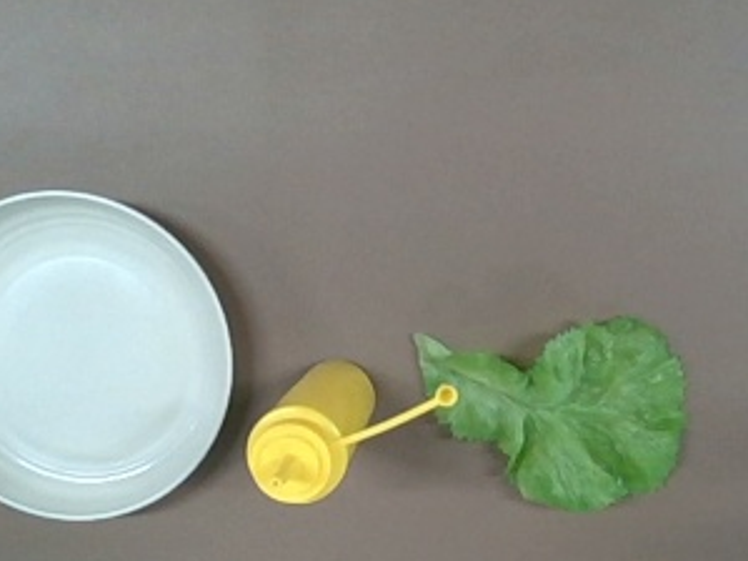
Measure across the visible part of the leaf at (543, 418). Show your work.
Actual size ≈ 14.3 cm
Opposite edges: (447, 426), (684, 408)
Size in pixels = √((684 − 447)² + (426 − 408)²) = 238 px
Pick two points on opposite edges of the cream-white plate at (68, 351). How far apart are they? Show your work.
Actual size ≈ 19.6 cm
Opposite edges: (67, 194), (67, 519)
Size in pixels = 519 − 194 = 325 px
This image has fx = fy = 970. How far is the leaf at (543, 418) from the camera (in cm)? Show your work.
Distance from the camera = focal length × actual size / size in pixels = 970 × 14.3 / 238 = 58.3 cm
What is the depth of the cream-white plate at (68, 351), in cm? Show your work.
Distance from the camera = focal length × actual size / size in pixels = 970 × 19.6 / 325 = 58.5 cm
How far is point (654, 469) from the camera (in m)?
0.580
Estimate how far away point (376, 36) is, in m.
0.559
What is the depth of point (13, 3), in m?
0.562
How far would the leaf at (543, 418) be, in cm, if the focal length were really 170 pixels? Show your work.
Distance from the camera = focal length × actual size / size in pixels = 170 × 14.3 / 238 = 10.2 cm
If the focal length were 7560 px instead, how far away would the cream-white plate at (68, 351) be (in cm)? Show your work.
Distance from the camera = focal length × actual size / size in pixels = 7560 × 19.6 / 325 = 455.9 cm
